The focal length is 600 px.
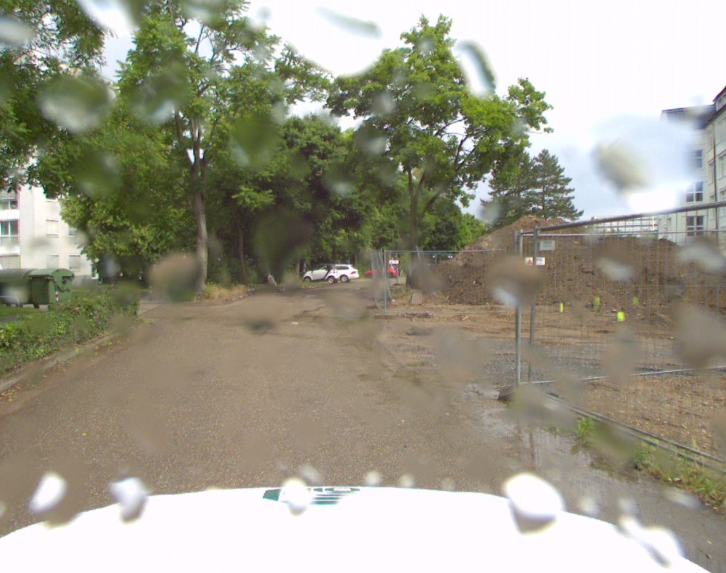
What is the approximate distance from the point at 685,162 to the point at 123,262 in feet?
223

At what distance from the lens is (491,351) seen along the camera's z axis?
1203cm

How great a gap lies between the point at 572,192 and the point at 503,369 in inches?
3089

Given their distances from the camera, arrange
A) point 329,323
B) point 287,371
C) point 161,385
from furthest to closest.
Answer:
point 329,323, point 287,371, point 161,385

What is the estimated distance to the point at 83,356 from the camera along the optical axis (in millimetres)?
9791

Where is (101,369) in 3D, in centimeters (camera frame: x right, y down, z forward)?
(-413, 128, 900)

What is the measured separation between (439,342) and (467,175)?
1109 centimetres

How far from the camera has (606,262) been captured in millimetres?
21694

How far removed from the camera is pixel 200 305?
75.7 ft

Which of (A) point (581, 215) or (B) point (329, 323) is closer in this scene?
(B) point (329, 323)

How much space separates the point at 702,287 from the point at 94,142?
16675 millimetres

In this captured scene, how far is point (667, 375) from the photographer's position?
29.8ft

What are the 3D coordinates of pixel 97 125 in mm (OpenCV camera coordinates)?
(-4560, -2718, 9651)

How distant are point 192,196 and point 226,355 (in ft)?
49.1

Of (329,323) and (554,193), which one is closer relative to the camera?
(329,323)

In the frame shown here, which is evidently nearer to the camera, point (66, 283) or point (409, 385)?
point (409, 385)

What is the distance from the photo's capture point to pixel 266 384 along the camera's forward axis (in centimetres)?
821

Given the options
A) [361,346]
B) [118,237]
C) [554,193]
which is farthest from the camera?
[554,193]

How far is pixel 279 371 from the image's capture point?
9.34 m

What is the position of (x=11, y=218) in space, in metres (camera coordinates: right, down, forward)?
(-30.52, -5.75, 48.33)

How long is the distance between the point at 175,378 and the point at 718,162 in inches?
3120

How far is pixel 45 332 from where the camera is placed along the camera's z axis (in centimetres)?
865

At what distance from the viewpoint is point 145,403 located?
22.6ft
